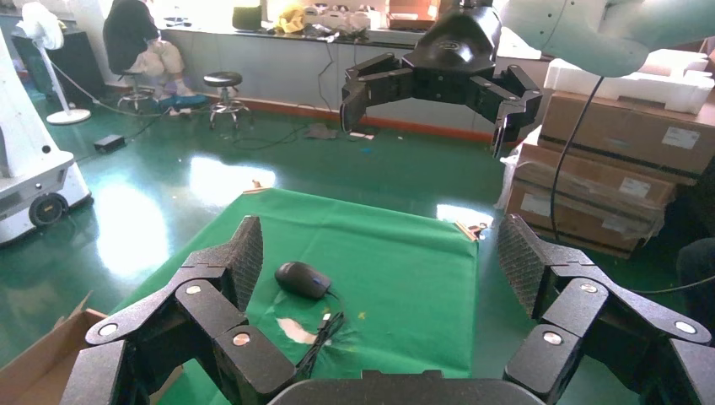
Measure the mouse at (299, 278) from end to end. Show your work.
Physical span: about 10.6 cm
Opposite edges: (276, 269), (329, 290)
Span in pixels = sqrt((329 - 276)^2 + (290 - 269)^2) = 57 px
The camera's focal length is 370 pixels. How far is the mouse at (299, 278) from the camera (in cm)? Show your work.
Distance = focal length * physical span / span in pixels = 370 * 10.6 / 57 = 68.8 cm
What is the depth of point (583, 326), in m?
0.089
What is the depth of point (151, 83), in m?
4.173
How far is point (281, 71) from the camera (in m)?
3.887
